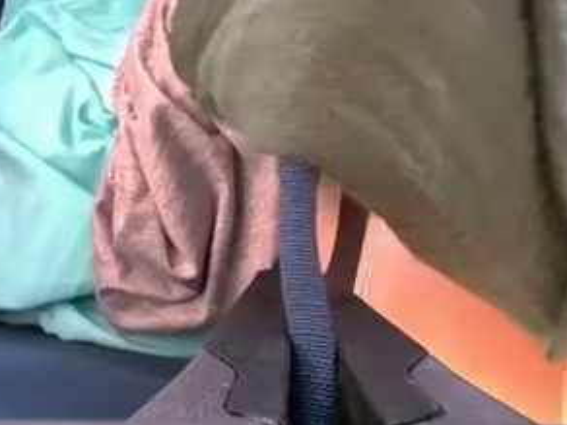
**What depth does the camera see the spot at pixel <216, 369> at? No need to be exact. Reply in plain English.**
Approximately 7 centimetres.

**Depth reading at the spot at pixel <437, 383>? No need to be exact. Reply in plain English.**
Approximately 7 centimetres.

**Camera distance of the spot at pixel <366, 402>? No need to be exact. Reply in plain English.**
The spot at pixel <366, 402> sits about 7 centimetres away.

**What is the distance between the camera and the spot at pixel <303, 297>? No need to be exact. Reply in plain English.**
It's about 8 centimetres away.

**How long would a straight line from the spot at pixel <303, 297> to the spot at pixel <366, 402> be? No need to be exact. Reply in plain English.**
Just about 2 centimetres.

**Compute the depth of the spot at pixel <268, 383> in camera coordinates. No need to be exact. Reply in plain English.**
Close to 7 centimetres.

